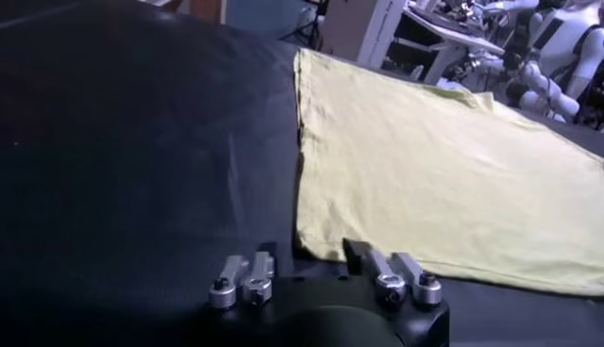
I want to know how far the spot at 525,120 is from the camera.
25.3 inches
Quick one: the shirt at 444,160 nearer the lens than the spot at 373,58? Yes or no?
Yes
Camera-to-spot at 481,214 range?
13.7 inches
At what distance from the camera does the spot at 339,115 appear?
17.1 inches
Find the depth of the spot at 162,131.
12.1 inches
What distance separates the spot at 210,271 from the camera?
8.2 inches
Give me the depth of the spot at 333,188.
12.3 inches
